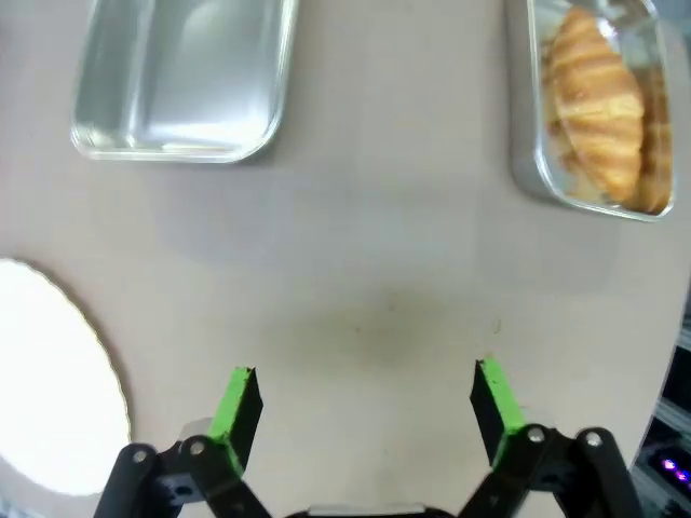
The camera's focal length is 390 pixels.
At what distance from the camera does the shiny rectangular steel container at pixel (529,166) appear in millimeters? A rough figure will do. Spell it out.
Two hundred eight millimetres.
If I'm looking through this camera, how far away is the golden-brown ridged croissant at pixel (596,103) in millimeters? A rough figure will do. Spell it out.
Two hundred millimetres.
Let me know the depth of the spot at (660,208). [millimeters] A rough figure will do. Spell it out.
Two hundred three millimetres.
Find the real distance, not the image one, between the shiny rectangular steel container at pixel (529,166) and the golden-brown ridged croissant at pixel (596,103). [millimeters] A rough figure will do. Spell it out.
Seventy-one millimetres.
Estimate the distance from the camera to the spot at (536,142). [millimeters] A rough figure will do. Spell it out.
One hundred ninety millimetres.
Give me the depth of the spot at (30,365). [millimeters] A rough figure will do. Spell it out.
Two hundred forty millimetres.
